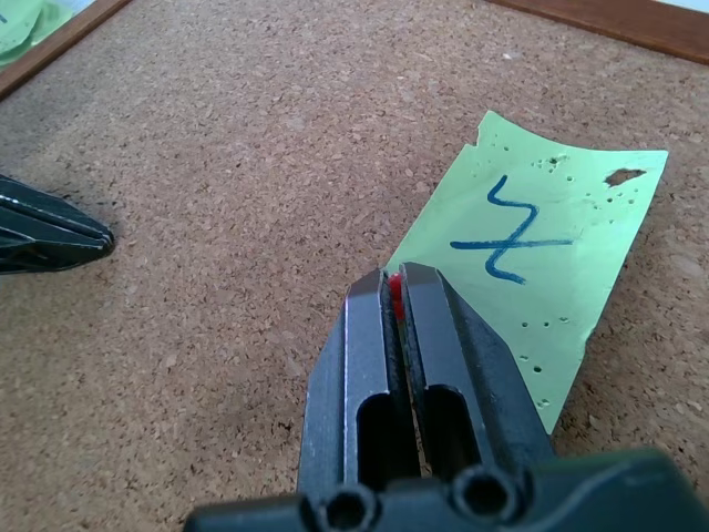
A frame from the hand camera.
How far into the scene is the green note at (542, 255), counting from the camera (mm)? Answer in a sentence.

Relative to the camera, the green note at (542, 255) sits at a depth of 103 millimetres.

